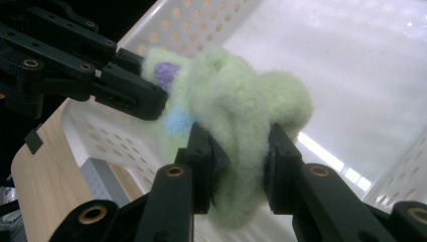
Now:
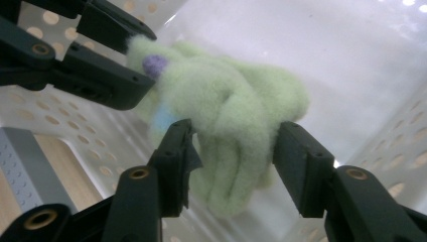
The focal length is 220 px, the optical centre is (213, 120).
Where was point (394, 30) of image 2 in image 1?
[409, 57]
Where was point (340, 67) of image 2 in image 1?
[361, 93]
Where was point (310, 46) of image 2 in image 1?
[330, 78]
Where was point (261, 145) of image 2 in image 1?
moved
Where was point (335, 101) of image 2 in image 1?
[360, 124]
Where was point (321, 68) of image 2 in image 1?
[343, 95]
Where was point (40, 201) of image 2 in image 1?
hidden
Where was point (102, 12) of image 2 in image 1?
moved
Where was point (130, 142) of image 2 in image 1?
hidden
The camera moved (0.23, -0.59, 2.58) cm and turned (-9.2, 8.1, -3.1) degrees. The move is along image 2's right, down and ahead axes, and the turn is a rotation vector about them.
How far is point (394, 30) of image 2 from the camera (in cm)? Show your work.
Same point in image 1: (409, 57)
Lens distortion: small
With the camera's turn undone = (409, 57) rotated by (9.2, -8.1, 3.1) degrees = (371, 36)
Disparity in x = 371 − 394 = -23 px
Pixels from centre = 371 − 213 = 158 px
Depth = (focal length × move right − pixels from centre × move ahead) ÷ disparity = (220 × 0.23 − 158 × 2.58) ÷ (-23) = (50.6 − 407.64) ÷ (-23) = -357.04 ÷ (-23) = 15.5 cm
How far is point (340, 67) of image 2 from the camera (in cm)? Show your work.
Same point in image 1: (361, 93)
Lens distortion: small
With the camera's turn undone = (361, 93) rotated by (9.2, -8.1, 3.1) degrees = (325, 67)
Disparity in x = 325 − 340 = -15 px
Pixels from centre = 325 − 213 = 112 px
Depth = (focal length × move right − pixels from centre × move ahead) ÷ disparity = (220 × 0.23 − 112 × 2.58) ÷ (-15) = (50.6 − 288.96) ÷ (-15) = -238.36 ÷ (-15) = 15.9 cm
